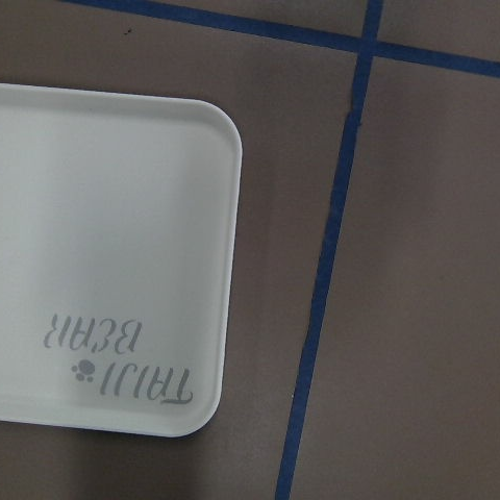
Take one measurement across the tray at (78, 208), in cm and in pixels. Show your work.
Physical size ≈ 22.7 cm
Edge pixels: (54, 424), (82, 91)
Size in the image = √((82 - 54)² + (424 - 91)²) = 334 px
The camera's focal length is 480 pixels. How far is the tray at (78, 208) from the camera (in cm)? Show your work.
Depth = focal length · physical size / size in the image = 480 · 22.7 / 334 = 32.6 cm
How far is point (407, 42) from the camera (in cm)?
32.1
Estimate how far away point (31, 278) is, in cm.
33.0
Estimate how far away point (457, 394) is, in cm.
33.2
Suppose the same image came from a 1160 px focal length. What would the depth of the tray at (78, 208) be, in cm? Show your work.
Depth = focal length · physical size / size in the image = 1160 · 22.7 / 334 = 78.8 cm
